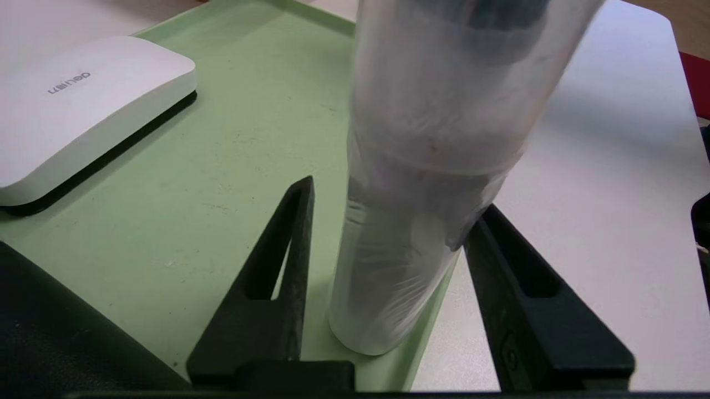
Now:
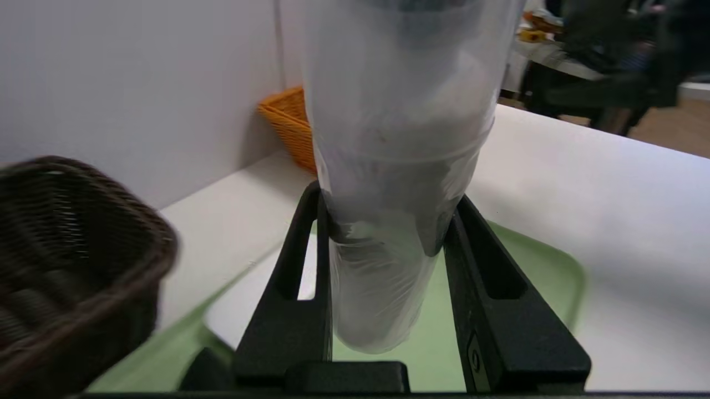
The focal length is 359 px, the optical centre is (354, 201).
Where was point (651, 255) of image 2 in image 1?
[571, 85]
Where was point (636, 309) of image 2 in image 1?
[556, 135]
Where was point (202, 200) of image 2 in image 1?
out of view
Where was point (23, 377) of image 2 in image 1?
out of view
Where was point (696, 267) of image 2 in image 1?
[612, 96]
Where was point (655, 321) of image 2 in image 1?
[574, 146]
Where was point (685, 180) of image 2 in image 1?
[604, 20]
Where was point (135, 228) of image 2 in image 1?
out of view
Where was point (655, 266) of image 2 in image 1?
[575, 96]
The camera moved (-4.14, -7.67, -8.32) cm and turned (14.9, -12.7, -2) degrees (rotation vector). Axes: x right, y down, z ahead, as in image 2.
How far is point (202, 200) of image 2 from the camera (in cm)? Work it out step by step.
Match in image 1: out of view, so can't triangulate
Depth ~ 44.7 cm
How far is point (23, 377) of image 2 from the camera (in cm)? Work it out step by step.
Match in image 1: out of view, so can't triangulate
Depth ~ 17.6 cm
